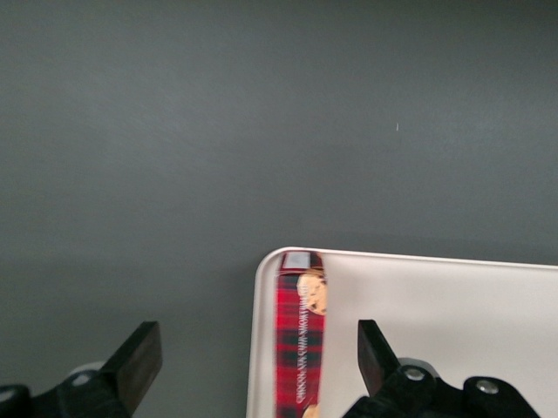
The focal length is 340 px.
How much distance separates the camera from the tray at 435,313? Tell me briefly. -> The tray at 435,313 has a depth from the camera of 327 millimetres.
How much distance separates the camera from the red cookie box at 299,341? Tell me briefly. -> The red cookie box at 299,341 has a depth from the camera of 247 millimetres.
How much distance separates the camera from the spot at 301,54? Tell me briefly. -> The spot at 301,54 has a depth from the camera of 317 millimetres.
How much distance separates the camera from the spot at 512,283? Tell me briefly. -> The spot at 512,283 has a depth from the camera of 325 millimetres.
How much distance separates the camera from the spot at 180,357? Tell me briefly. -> The spot at 180,357 has a depth from the camera of 340 millimetres.
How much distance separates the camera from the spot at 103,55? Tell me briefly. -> The spot at 103,55 has a depth from the camera of 319 millimetres.
